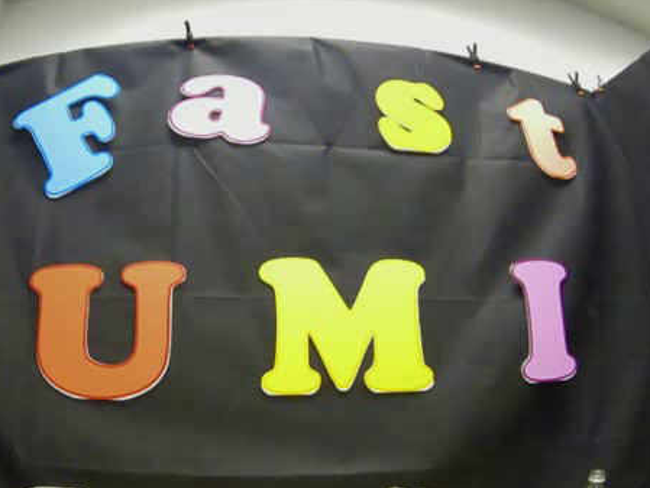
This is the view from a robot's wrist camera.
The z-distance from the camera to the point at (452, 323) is 0.889 metres.
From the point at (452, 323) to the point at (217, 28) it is 1.027 metres.
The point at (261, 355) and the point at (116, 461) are 0.343 metres apart.
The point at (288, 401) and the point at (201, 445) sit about 0.178 metres from each other.
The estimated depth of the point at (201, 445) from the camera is 0.702 metres.
